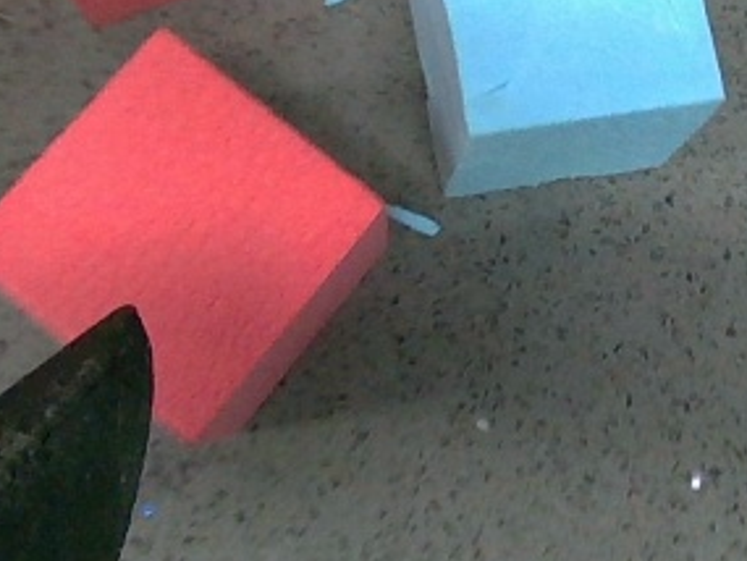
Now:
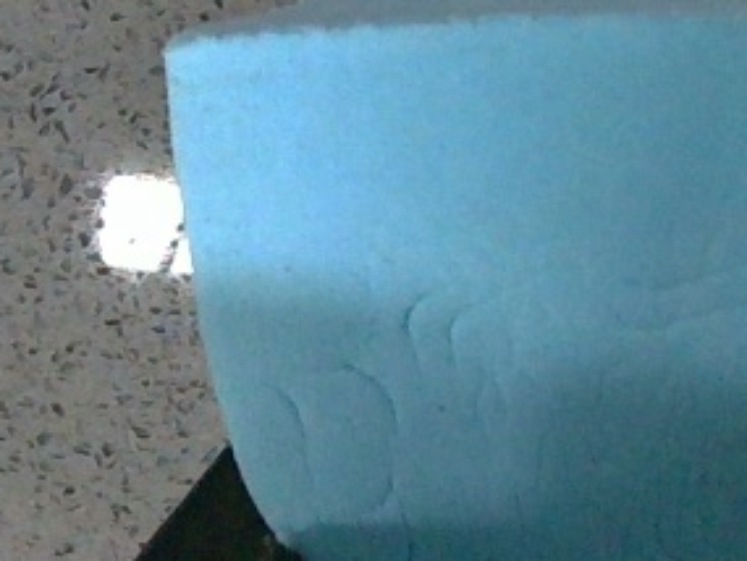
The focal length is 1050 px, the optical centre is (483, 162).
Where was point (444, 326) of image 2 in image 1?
moved
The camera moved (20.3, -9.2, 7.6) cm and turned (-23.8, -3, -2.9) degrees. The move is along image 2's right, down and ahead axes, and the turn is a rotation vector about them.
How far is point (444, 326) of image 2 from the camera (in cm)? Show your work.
In image 1: it moved, so can't triangulate
Depth ~ 6.7 cm
